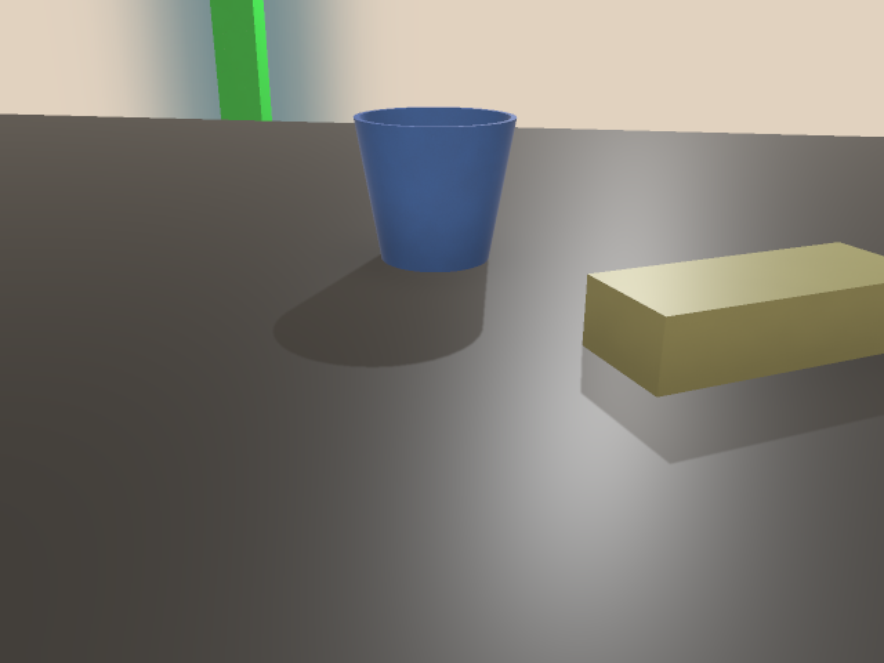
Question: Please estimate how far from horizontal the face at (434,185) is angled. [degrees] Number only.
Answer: 80

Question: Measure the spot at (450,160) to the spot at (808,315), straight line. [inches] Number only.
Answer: 7.3

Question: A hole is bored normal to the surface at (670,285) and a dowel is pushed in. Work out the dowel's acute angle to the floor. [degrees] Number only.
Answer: 90

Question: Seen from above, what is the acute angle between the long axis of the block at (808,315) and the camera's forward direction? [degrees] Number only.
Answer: 68

